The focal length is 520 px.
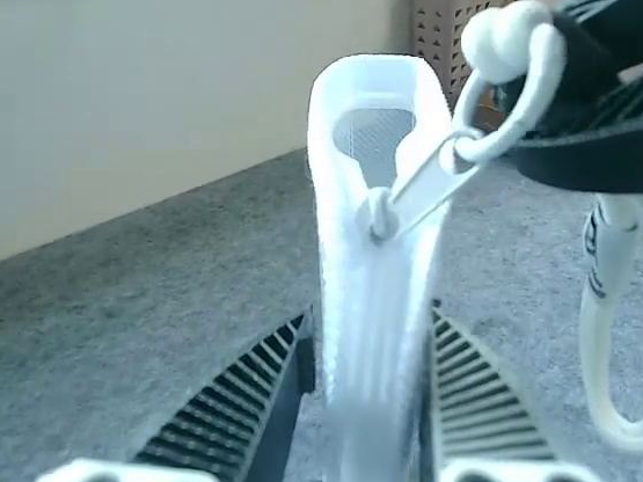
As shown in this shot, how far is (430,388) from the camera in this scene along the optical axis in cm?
10.4

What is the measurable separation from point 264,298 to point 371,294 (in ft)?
1.02

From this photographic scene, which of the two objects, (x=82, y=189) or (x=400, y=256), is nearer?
(x=400, y=256)

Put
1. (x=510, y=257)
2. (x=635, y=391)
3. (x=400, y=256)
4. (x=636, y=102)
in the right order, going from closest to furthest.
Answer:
(x=636, y=102), (x=400, y=256), (x=635, y=391), (x=510, y=257)

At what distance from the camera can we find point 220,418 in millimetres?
100

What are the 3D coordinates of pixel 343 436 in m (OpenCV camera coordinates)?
(0.005, 0.043, 0.117)

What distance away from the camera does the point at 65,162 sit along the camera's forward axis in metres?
0.50

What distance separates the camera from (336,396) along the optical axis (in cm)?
11.7

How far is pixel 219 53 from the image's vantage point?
56.3 cm

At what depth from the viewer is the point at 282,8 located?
589mm

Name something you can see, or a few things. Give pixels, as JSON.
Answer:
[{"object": "round bead", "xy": [496, 35]}, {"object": "perforated beige basket", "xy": [458, 26]}, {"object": "slider", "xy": [378, 213]}, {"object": "white pull cord", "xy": [517, 70]}]

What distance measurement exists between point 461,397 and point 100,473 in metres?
0.06

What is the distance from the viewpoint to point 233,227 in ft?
1.67

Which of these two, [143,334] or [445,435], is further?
[143,334]

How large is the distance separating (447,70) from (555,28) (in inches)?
25.71

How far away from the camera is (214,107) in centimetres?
57.8

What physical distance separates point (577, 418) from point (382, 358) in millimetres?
274

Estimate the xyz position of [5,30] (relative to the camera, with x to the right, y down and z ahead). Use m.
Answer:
(-0.262, -0.174, 0.437)
